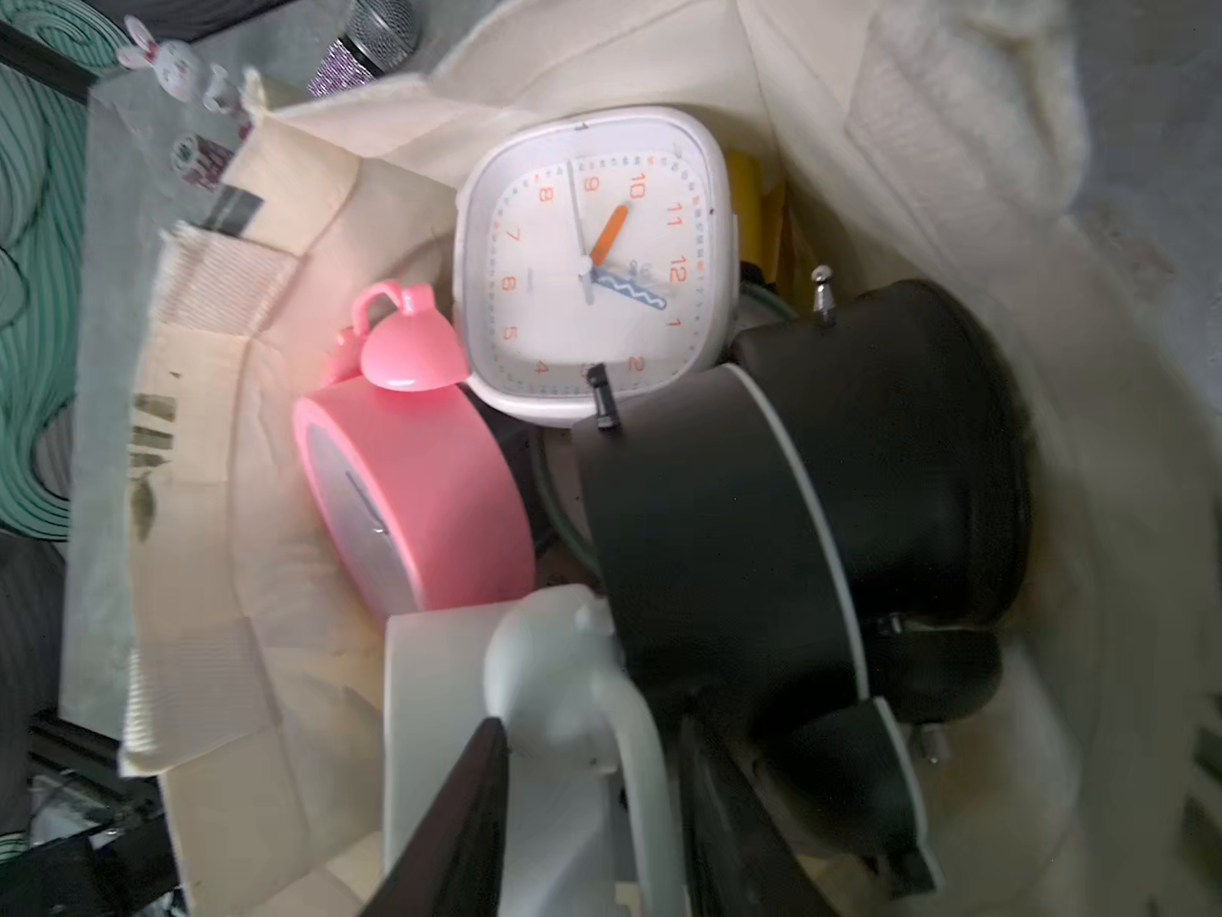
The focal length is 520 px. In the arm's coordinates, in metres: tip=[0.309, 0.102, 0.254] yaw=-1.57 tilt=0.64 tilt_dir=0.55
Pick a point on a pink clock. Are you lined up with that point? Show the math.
Pink clock: at (415, 494)
Going straight down, the gripper lands at: (587, 746)
Error right in the image ≈ -0.070 m
Error up in the image ≈ 0.043 m
Image right, in the arm's axes = (cos(yaw), sin(yaw)) = (cos(-1.57), sin(-1.57)) = (0.001, -1.000)
Image up, in the arm's axes = (-sin(yaw), cos(yaw)) = (1.000, 0.001)
Move = error right × image right + error up × image up = -0.070 × (0.001, -1.000) + 0.043 × (1.000, 0.001) = (0.043, 0.070) m
New position = tip + move = (0.309, 0.102) + (0.043, 0.070) = (0.352, 0.172) m
Distance to move = √(0.043² + 0.070²) = 0.082 m
Lined up (within 0.02 m)? 0.082 ≥ 0.02, so no
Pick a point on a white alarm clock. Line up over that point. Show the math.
White alarm clock: at (594, 240)
Going straight down, the gripper lands at: (587, 746)
Error right in the image ≈ -0.021 m
Error up in the image ≈ 0.119 m
Image right, in the arm's axes = (cos(yaw), sin(yaw)) = (cos(-1.57), sin(-1.57)) = (0.001, -1.000)
Image up, in the arm's axes = (-sin(yaw), cos(yaw)) = (1.000, 0.001)
Move = error right × image right + error up × image up = -0.021 × (0.001, -1.000) + 0.119 × (1.000, 0.001) = (0.119, 0.021) m
New position = tip + move = (0.309, 0.102) + (0.119, 0.021) = (0.428, 0.123) m
Distance to move = √(0.119² + 0.021²) = 0.121 m
Lined up before moving (within 0.02 m)? 0.121 ≥ 0.02, so no
